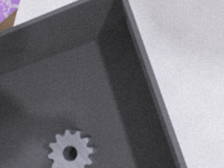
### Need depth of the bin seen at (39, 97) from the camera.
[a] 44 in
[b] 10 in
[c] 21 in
b

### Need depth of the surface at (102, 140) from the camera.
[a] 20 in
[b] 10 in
b

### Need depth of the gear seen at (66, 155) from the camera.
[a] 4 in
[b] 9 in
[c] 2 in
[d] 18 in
b

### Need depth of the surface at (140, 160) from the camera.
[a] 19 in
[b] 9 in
b

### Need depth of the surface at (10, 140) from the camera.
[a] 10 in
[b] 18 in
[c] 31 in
a

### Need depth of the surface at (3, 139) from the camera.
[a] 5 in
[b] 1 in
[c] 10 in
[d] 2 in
c

